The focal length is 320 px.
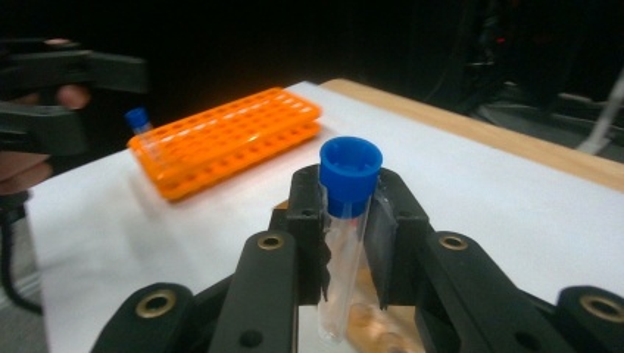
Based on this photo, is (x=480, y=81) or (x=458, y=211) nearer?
(x=458, y=211)

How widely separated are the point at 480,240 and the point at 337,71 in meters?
1.532

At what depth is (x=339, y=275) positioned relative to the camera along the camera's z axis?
0.097m

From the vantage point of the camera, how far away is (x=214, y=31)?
3.490ft

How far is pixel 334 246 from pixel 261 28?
4.269ft

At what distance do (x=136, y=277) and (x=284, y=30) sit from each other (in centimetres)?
125.1

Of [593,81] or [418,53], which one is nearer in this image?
[418,53]

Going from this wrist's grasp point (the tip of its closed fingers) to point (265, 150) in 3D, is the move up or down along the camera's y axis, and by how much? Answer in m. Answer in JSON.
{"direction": "up", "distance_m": 0.040}

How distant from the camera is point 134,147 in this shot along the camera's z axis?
1.325 feet

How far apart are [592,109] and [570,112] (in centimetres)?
11.8

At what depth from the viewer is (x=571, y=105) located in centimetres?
178.3

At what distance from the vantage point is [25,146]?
0.521 ft

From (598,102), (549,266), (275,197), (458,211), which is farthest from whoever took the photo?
(598,102)

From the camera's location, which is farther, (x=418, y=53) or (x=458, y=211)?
(x=418, y=53)

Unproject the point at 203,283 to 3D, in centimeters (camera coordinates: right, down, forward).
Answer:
(-9.7, 9.7, 28.9)

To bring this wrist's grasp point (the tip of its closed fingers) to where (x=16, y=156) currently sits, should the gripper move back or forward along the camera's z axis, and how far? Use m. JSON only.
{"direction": "forward", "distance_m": 0.092}

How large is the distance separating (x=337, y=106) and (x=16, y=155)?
44.5 cm

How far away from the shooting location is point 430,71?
4.966ft

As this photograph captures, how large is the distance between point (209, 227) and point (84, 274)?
123 millimetres

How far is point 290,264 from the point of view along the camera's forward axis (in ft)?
0.189

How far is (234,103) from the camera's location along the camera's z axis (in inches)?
19.35

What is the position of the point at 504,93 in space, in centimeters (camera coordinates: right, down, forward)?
(119.3, -51.3, 197.0)

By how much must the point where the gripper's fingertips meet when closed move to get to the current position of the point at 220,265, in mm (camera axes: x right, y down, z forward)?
(-96, 79, 191)

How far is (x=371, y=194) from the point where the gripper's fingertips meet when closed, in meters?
0.037

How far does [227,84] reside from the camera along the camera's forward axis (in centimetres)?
118.6

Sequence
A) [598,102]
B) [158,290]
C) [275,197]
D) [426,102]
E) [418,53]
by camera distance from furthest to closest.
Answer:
1. [598,102]
2. [426,102]
3. [418,53]
4. [275,197]
5. [158,290]

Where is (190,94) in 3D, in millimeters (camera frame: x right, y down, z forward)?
(-407, -274, 1075)
